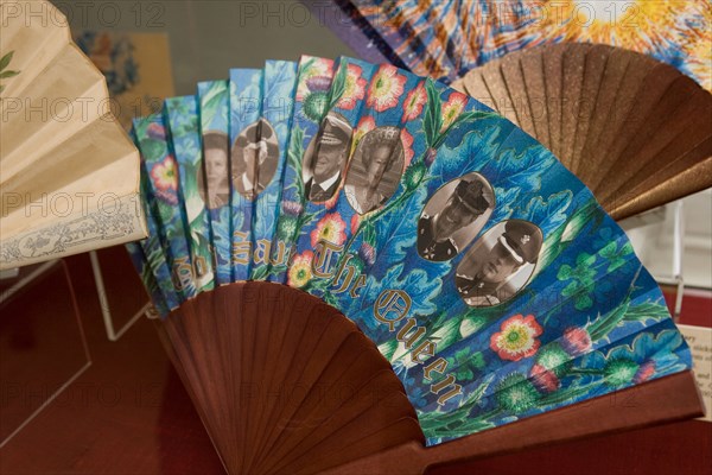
whats closer to the camera the man's portrait photo near x=498, y=264 or the spot at x=265, y=119 The man's portrait photo near x=498, y=264
which is nearer, the spot at x=277, y=327 or the spot at x=213, y=55 The spot at x=277, y=327
Looking at this photo, what's the depth of the black and white portrait photograph near x=455, y=216? ~0.661 meters
If I'm looking through this camera, how far away is the spot at x=243, y=346? ~0.685 meters
I need the actual distance from the man's portrait photo near x=498, y=264 to the black and white portrait photograph near x=455, y=216, not the on-screen one. ~0.036 meters
